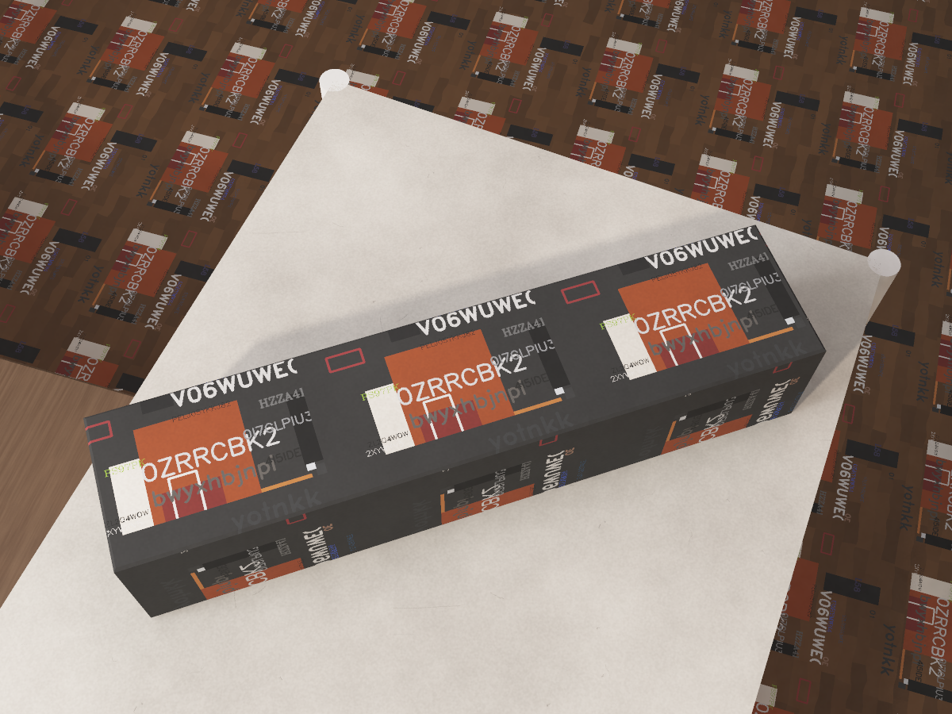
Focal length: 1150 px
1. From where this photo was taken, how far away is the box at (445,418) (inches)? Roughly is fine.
12
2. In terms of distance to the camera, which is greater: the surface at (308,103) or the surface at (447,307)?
surface at (308,103)
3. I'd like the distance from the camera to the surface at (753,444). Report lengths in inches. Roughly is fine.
14
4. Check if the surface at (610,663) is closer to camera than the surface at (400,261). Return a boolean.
true
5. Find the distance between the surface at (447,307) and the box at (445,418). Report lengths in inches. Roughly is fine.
3
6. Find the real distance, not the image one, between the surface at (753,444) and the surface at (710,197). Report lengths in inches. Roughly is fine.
56
